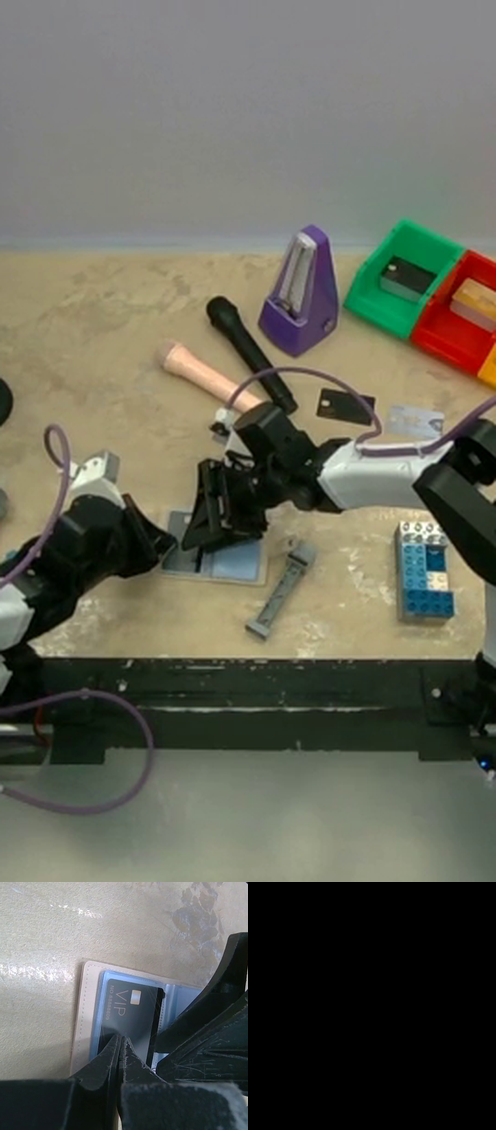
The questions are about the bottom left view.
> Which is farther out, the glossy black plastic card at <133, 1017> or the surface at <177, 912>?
surface at <177, 912>
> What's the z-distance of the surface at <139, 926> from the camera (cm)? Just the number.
16.9
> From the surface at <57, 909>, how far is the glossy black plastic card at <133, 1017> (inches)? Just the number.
3.8
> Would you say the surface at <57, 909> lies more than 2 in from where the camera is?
Yes
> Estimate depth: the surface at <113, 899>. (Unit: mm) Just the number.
153
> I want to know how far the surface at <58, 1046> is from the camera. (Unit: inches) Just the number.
5.3
